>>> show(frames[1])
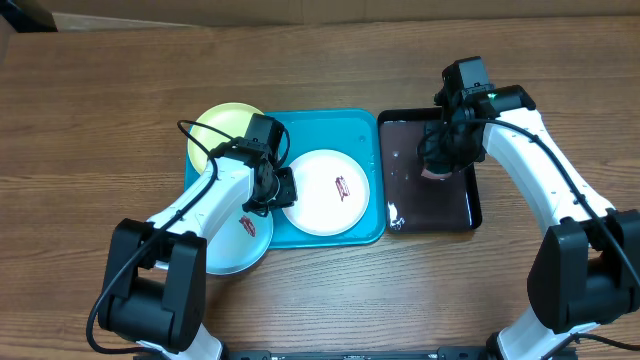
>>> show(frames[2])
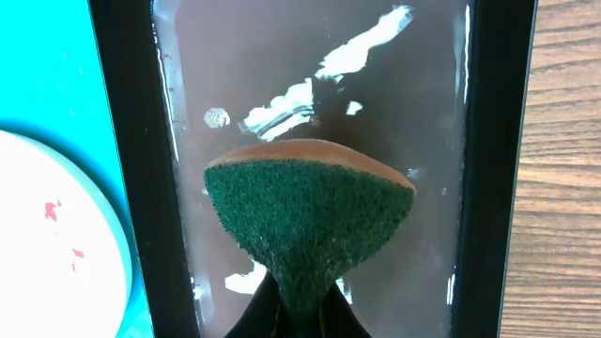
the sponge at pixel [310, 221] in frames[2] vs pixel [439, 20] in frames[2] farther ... Pixel [439, 20] in frames[2].
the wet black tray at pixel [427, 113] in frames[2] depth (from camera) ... 166 millimetres.
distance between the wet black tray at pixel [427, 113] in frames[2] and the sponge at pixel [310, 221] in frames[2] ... 124 millimetres.
